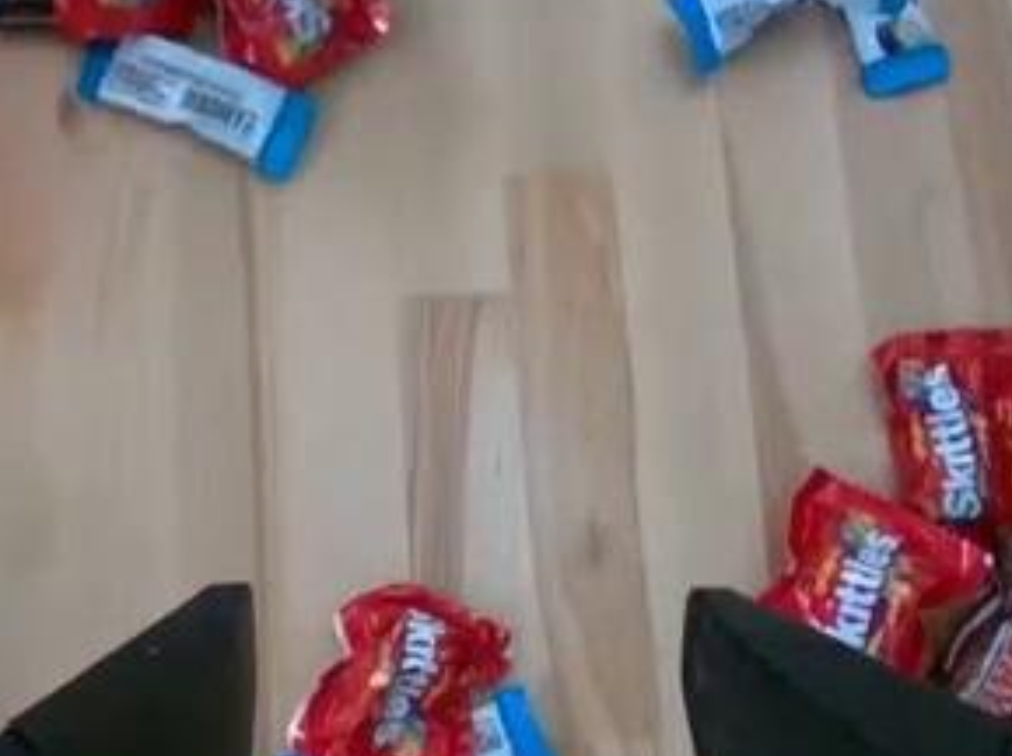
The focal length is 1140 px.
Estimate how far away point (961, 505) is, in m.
0.405
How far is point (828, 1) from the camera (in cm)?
44.5
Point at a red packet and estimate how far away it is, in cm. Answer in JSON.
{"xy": [971, 379], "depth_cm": 41.5}
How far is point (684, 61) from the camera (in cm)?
45.1
